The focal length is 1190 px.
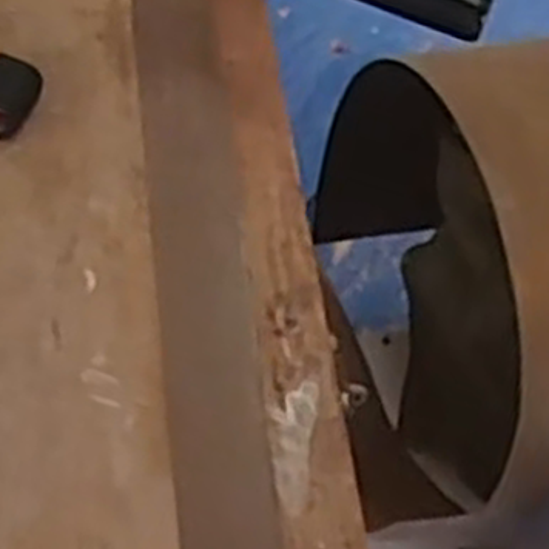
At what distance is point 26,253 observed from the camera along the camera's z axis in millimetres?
532

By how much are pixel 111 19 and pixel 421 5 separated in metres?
0.156

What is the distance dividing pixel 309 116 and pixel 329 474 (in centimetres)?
94.5

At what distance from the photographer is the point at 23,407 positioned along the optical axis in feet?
1.646

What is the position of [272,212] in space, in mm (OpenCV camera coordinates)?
(-1, -29, 550)

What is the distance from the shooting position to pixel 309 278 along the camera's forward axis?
21.15 inches

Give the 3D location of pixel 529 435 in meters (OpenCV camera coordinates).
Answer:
(0.145, 0.091, 0.690)

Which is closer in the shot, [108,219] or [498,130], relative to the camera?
[108,219]

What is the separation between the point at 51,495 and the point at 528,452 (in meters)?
0.317

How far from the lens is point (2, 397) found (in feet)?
1.649

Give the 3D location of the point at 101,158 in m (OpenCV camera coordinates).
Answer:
(-0.082, -0.055, 0.553)

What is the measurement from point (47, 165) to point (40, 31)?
7.8 cm

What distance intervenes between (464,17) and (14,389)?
0.932 feet

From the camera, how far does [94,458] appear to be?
1.630 ft

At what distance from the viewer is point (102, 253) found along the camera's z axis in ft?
1.760

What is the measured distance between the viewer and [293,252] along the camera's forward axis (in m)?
0.542

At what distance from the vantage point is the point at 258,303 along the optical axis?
1.743 ft

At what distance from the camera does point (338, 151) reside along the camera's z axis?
3.867 feet

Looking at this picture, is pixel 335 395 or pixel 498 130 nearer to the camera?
pixel 335 395

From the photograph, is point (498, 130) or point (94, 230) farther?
point (498, 130)
